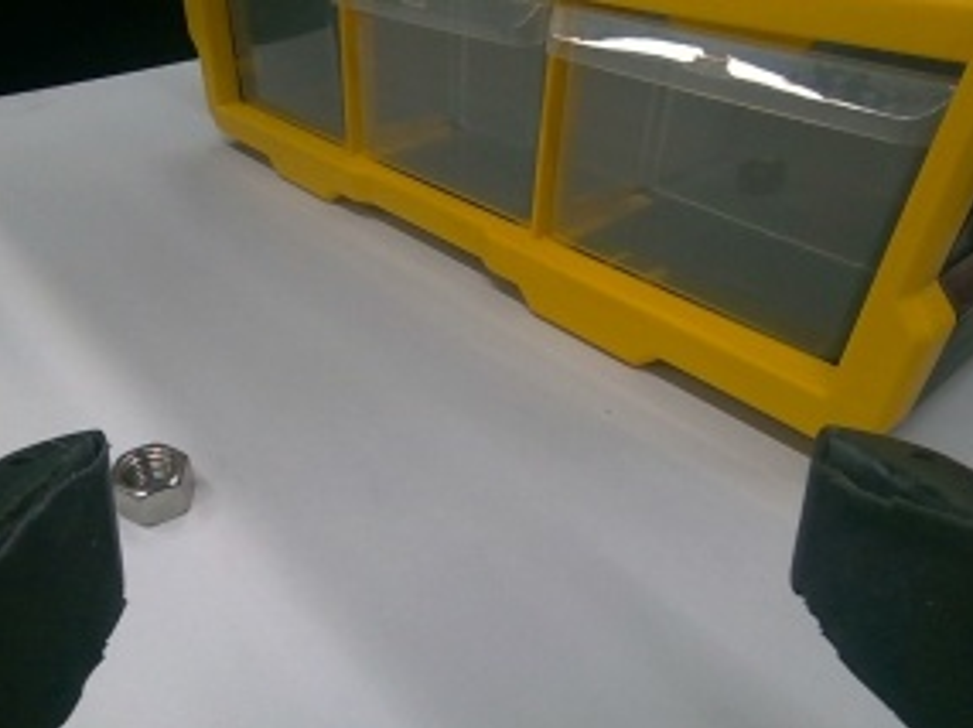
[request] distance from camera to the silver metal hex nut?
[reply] 211 mm.
